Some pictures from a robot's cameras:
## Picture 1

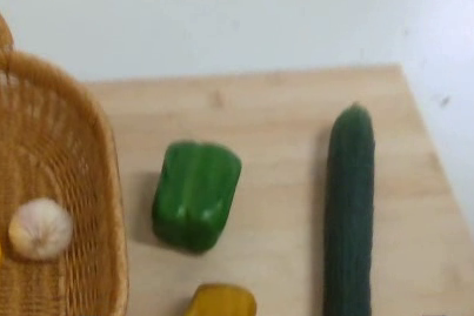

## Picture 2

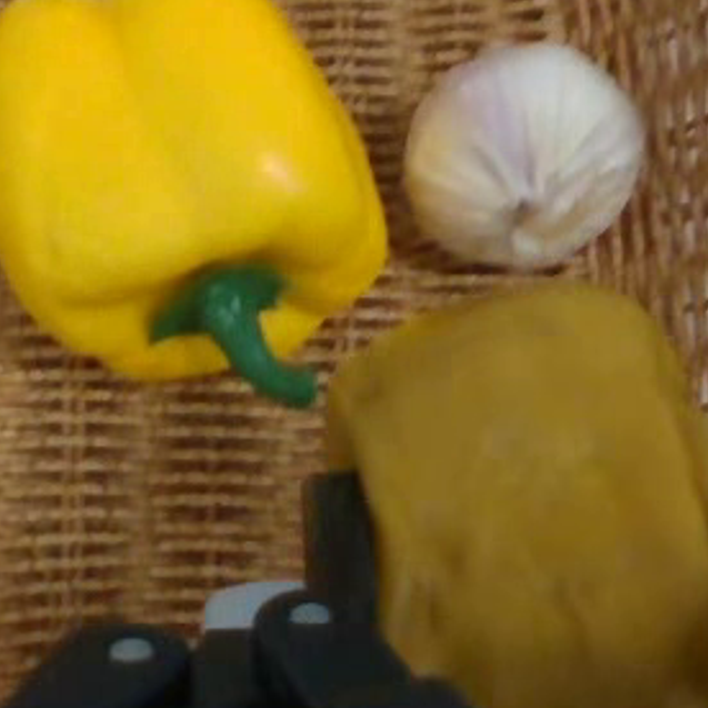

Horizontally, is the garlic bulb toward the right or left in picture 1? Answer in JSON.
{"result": "left"}

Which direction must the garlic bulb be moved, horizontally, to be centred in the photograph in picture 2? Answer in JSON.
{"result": "left"}

